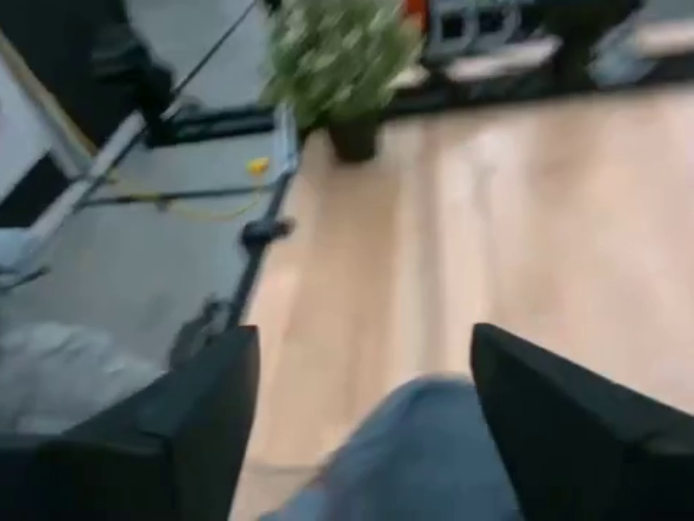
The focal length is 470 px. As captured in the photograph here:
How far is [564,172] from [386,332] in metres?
0.272

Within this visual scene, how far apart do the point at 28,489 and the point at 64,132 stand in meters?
2.802

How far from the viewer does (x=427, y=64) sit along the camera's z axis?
0.620 m

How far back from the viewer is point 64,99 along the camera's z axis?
235.4cm

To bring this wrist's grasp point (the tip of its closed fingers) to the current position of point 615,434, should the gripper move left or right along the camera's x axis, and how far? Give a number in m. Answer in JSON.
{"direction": "right", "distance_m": 0.031}

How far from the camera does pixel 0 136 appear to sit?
2034 mm

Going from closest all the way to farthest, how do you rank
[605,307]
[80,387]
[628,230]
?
[605,307], [628,230], [80,387]

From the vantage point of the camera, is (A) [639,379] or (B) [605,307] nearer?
(A) [639,379]

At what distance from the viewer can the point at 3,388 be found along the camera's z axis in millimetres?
657

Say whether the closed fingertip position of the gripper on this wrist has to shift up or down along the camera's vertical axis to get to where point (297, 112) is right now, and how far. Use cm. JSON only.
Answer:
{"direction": "up", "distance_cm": 17.7}

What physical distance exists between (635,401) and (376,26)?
46.6cm

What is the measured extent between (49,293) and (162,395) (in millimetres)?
2095

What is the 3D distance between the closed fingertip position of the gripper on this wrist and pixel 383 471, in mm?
126

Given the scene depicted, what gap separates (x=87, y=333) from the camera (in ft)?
2.550

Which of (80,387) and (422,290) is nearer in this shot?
(422,290)

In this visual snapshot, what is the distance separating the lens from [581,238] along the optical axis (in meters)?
0.438

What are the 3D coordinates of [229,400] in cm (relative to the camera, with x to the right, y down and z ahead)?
(-2.0, 2.4, 7.9)

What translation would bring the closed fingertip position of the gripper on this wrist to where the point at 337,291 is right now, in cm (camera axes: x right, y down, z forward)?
(-1.3, 1.0, 33.2)

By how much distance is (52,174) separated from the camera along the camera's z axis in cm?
229.8

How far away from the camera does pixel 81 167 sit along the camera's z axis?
2458mm

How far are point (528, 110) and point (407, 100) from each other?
0.158 meters

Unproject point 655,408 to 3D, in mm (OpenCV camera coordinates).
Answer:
(43, 21, 68)

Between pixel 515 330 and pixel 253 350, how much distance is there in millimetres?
326

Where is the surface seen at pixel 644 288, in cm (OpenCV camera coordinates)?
(23.7, 2.3, 38.7)

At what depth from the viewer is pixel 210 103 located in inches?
29.18

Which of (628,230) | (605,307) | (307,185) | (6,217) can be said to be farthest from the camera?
(6,217)

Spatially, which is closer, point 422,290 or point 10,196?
point 422,290
